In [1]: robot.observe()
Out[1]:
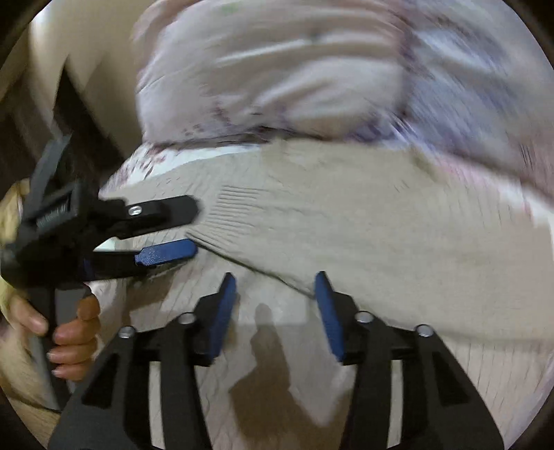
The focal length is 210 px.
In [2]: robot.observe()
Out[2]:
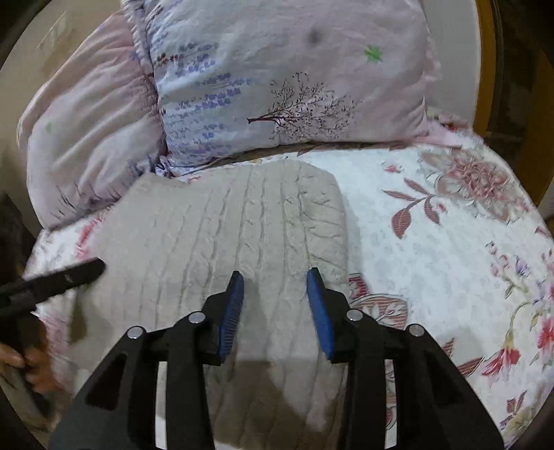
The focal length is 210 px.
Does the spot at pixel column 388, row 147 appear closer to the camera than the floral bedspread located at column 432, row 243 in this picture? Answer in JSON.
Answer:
{"answer": false}
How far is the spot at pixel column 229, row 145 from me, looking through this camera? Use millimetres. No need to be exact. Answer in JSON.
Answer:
{"answer_mm": 269}
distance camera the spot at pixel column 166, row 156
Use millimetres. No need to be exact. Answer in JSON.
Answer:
{"answer_mm": 302}
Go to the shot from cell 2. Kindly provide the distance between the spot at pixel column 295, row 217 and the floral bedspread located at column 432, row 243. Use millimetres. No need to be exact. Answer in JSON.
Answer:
{"answer_mm": 125}
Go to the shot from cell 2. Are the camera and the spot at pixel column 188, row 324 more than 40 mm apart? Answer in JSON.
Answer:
{"answer": true}
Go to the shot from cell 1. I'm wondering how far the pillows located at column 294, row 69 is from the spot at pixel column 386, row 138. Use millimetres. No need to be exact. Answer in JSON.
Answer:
{"answer_mm": 139}
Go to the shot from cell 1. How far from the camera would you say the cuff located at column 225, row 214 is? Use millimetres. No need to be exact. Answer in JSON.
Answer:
{"answer_mm": 219}
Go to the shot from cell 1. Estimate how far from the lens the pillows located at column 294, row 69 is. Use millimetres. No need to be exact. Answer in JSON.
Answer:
{"answer_mm": 200}
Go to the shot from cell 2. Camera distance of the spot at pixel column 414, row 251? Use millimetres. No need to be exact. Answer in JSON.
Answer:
{"answer_mm": 149}
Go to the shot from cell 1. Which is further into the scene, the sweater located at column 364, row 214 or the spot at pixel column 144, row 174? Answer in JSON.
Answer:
{"answer": "spot at pixel column 144, row 174"}
